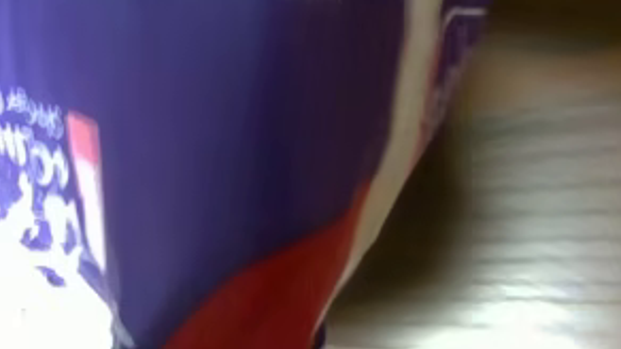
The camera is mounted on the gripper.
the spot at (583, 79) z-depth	4.8 inches
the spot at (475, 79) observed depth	4.9 inches
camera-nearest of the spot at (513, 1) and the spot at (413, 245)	the spot at (513, 1)
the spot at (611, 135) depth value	4.8 inches
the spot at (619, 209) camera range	5.0 inches
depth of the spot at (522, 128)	5.0 inches
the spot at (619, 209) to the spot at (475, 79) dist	1.3 inches
